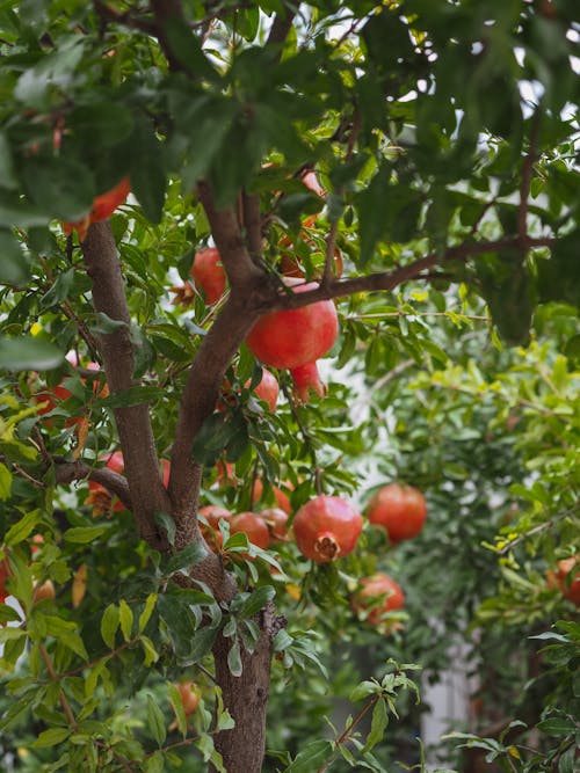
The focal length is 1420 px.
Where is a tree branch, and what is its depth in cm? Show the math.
Location: (122, 381)
Endpoints: (94, 224), (159, 548)
Apparent span = √((159 - 94)² + (548 - 224)²) = 330 px
Physical span ≈ 31.2 cm
Distance from the camera = focal length · physical span / apparent span = 1420 · 31.2 / 330 = 134.3 cm
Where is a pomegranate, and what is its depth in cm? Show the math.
Location: (296, 338)
Endpoints: (301, 399), (312, 282)
Apparent span = √((312 - 301)² + (399 - 282)²) = 118 px
Physical span ≈ 10.3 cm
Distance from the camera = focal length · physical span / apparent span = 1420 · 10.3 / 118 = 123.9 cm
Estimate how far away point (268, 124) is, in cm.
95.8
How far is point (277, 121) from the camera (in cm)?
96.8
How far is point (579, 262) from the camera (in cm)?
104.5
